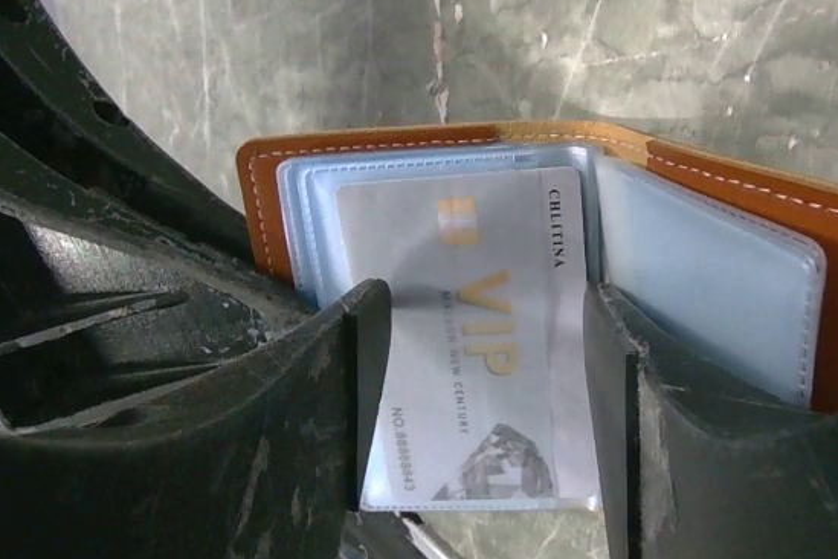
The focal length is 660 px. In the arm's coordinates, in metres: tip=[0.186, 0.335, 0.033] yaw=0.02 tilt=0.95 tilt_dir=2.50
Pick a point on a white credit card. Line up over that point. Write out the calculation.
White credit card: pixel (469, 242)
Where the gripper would land: (485, 299)
Error right in the picture ≈ 0.002 m
Error up in the picture ≈ 0.016 m
Picture right, in the arm's axes = (cos(yaw), sin(yaw)) = (cos(0.02), sin(0.02)) = (1.000, 0.020)
Picture up, in the arm's axes = (-sin(yaw), cos(yaw)) = (-0.020, 1.000)
Move = error right × picture right + error up × picture up = 0.002 × (1.000, 0.020) + 0.016 × (-0.020, 1.000) = (0.002, 0.016) m
Goal = tip + move = (0.186, 0.335) + (0.002, 0.016) = (0.188, 0.351) m
Distance to move = √(0.002² + 0.016²) = 0.016 m
Lined up to begin with (within 0.02 m)? 0.016 < 0.02, so yes
